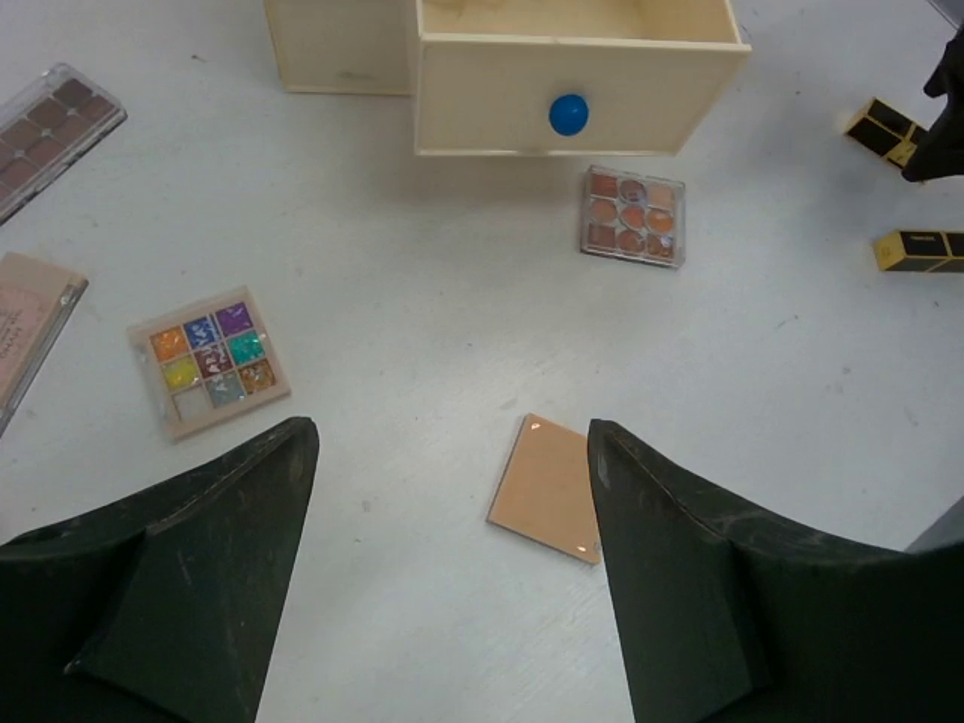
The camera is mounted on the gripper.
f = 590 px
Operator: Suppose two grippers wait at opposite side edges of the image. Which one, left or right, has the shorter reach to the square peach compact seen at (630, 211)?
Robot: Right
Operator: If this photo were flipped left to right, which half would the square peach compact appear in, left or right?
Robot: Left
